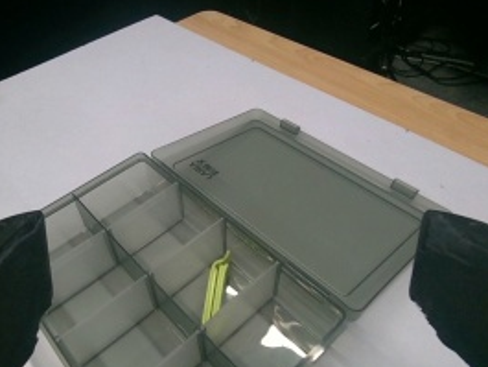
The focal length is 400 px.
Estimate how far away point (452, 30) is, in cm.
160.6
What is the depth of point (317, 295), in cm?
23.2
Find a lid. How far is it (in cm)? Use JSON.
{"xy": [332, 214], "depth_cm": 30.9}
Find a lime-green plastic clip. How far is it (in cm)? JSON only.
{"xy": [218, 273], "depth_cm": 27.8}
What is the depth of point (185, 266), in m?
0.265
